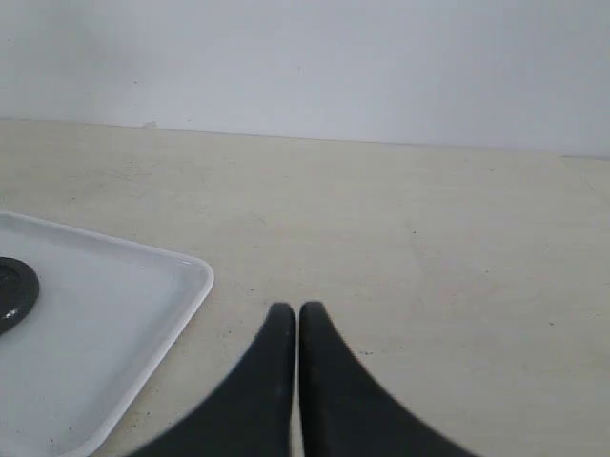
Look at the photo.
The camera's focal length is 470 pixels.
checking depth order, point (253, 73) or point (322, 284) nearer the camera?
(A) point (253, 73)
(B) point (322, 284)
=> B
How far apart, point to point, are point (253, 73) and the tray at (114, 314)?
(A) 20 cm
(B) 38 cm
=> B
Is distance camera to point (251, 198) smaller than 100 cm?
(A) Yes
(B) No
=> A
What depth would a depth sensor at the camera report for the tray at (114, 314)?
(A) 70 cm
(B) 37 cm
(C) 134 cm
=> B
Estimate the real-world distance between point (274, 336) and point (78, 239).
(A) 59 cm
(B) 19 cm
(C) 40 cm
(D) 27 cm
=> C
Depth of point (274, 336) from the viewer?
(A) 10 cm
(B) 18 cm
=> A
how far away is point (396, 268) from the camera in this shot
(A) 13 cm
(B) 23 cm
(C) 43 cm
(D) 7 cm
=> C
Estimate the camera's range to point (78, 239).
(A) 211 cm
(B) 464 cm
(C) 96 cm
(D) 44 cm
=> D
